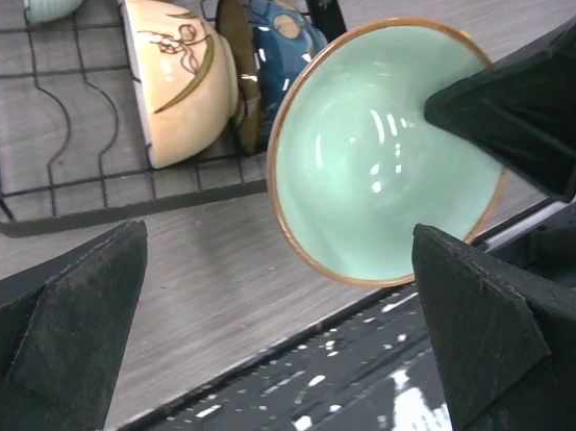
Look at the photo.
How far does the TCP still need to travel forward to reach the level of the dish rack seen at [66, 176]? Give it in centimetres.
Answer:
14.7 centimetres
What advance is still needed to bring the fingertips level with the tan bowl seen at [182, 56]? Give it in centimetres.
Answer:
15.2 centimetres
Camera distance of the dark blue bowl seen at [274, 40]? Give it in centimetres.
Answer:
28.4 centimetres
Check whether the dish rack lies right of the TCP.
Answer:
No
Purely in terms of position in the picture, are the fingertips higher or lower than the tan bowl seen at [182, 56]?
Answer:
Lower
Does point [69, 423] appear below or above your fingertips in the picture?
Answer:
Below
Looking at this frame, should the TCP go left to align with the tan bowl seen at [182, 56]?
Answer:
Yes
